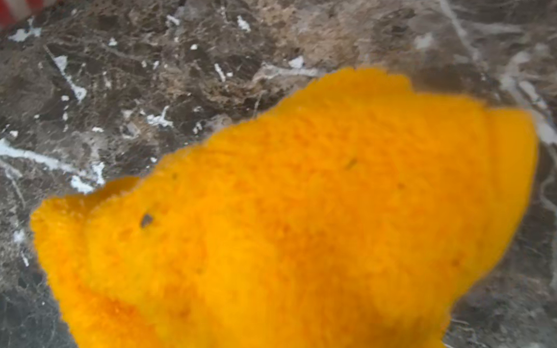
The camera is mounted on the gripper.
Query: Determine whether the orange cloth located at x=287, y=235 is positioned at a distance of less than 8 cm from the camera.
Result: yes
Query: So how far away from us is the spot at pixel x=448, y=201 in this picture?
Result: 6.6 cm
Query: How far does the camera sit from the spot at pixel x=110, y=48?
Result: 20.2 cm
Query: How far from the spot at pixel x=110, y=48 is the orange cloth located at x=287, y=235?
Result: 19.0 cm
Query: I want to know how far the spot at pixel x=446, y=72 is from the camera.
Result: 16.6 cm
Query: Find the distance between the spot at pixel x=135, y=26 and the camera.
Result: 19.9 cm
